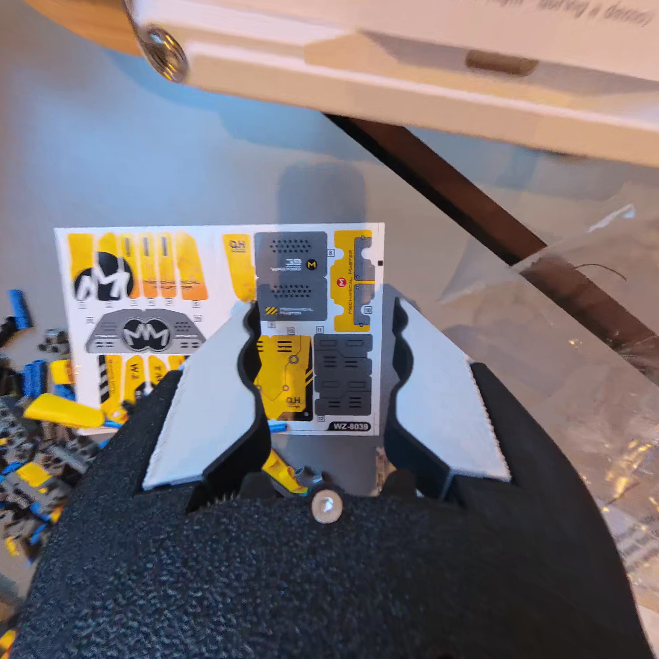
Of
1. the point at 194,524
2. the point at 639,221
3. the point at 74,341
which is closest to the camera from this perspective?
the point at 194,524

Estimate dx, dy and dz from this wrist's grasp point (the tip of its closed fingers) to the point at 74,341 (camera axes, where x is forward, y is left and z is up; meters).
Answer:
(0.021, 0.159, -0.021)

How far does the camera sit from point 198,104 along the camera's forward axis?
15.0 centimetres

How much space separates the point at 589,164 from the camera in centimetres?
14.5

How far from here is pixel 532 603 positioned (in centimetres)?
4.1

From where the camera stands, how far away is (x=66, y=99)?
0.153m

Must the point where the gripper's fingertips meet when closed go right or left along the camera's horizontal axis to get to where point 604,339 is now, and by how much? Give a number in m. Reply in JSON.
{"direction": "right", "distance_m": 0.158}

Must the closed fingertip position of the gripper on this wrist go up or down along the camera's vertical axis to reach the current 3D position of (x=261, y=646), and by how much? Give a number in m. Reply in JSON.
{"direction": "down", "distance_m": 0.056}

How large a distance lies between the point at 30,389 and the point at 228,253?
0.154 m

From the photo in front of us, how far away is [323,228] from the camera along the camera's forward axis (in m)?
0.157

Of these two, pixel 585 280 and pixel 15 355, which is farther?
pixel 15 355

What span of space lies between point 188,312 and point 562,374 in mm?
225

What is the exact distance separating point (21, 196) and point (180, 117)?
0.106 m

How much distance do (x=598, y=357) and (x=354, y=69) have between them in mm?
192

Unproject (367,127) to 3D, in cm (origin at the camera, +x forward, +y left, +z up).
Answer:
(14.8, -2.1, 10.8)

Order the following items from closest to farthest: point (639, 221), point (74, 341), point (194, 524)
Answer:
1. point (194, 524)
2. point (639, 221)
3. point (74, 341)

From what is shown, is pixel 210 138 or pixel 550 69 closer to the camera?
pixel 550 69

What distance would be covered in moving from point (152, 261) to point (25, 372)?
0.361 feet

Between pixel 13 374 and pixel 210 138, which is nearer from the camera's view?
pixel 210 138

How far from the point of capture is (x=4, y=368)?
0.176 meters

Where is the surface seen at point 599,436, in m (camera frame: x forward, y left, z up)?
(0.167, -0.163, -0.065)

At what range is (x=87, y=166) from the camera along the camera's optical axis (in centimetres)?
15.8

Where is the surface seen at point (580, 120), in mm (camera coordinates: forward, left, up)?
(76, -69, 58)

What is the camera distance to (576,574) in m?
0.047

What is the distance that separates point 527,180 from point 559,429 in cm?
14.6

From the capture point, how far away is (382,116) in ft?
0.270

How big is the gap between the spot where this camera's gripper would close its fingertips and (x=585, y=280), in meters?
0.143
